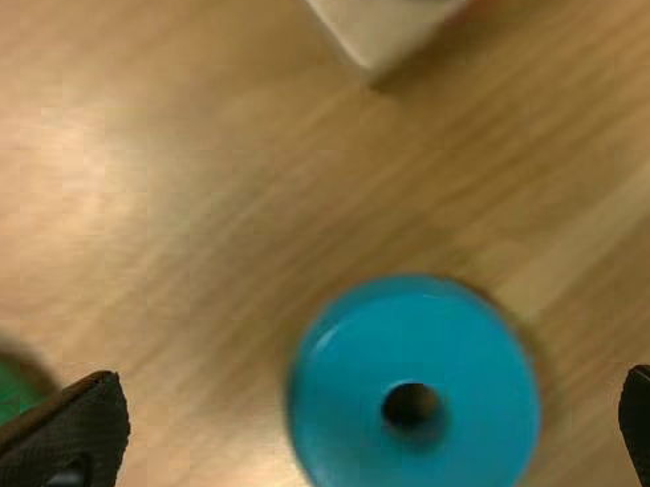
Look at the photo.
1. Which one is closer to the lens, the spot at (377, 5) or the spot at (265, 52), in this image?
the spot at (377, 5)
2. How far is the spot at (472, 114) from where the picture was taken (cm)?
13.6 centimetres
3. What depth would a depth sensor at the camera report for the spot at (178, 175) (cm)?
14.3 centimetres
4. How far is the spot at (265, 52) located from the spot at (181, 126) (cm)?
3.1 centimetres
